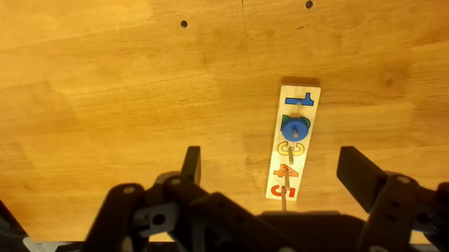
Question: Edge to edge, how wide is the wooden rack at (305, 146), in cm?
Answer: 5 cm.

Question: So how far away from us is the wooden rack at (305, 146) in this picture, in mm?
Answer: 405 mm.

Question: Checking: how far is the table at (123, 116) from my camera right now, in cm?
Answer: 43 cm.

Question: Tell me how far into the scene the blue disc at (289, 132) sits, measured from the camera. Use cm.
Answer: 39 cm.

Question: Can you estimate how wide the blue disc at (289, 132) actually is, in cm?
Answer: 4 cm.

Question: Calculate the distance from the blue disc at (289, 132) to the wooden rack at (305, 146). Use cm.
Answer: 4 cm.

